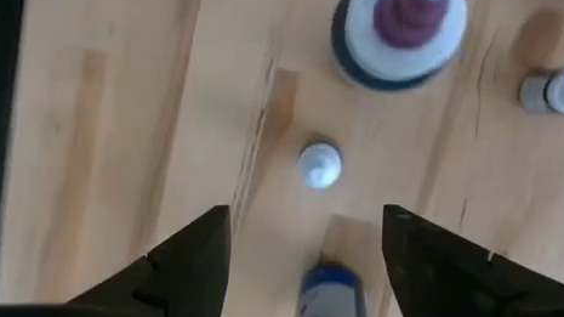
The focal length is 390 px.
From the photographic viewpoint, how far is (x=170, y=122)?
20.1 centimetres

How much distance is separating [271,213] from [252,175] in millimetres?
22

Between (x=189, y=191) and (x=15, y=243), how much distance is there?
0.117 metres

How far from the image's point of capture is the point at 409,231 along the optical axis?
3.48 inches

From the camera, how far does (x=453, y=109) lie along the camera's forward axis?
183mm

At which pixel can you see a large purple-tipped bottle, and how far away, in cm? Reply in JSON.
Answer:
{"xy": [400, 21], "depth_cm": 8.4}

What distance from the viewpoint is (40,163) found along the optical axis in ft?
0.710

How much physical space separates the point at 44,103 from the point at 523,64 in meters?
0.241

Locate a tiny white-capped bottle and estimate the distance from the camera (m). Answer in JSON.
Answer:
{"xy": [322, 164], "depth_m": 0.155}

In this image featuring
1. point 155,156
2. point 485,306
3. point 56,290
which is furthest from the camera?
point 56,290

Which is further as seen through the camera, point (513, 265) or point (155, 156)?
point (155, 156)

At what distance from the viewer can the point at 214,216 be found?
96 mm

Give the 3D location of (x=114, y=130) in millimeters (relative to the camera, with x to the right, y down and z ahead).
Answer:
(-89, -15, 206)

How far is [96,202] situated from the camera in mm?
214

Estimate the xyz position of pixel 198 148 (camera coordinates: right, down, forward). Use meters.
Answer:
(-0.043, -0.005, 0.201)

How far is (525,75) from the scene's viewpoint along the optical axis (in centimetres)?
17.7

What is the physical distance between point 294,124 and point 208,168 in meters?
0.050

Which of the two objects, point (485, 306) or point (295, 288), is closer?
point (485, 306)

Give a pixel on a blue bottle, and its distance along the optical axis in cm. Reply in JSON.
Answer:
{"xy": [330, 312], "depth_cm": 15.7}

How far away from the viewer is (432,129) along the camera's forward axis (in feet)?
0.610
